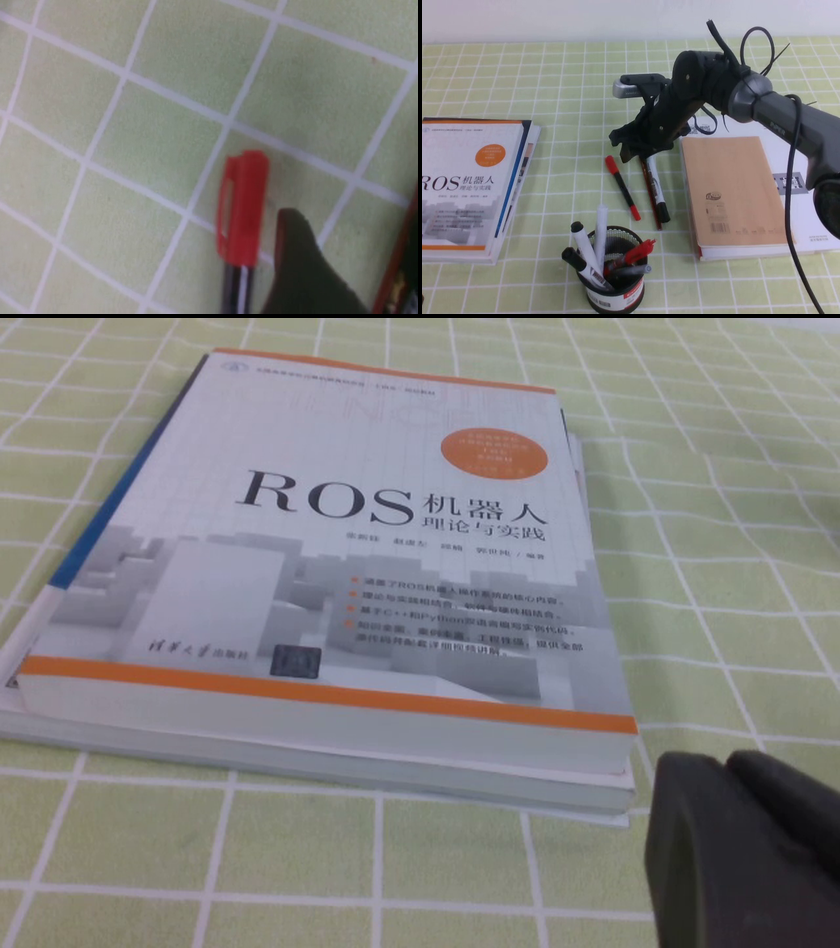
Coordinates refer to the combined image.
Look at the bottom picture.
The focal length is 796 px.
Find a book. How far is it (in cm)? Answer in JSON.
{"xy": [354, 581], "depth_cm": 30.5}
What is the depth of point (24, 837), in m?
0.257
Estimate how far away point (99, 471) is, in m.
0.415
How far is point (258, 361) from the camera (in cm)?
45.4
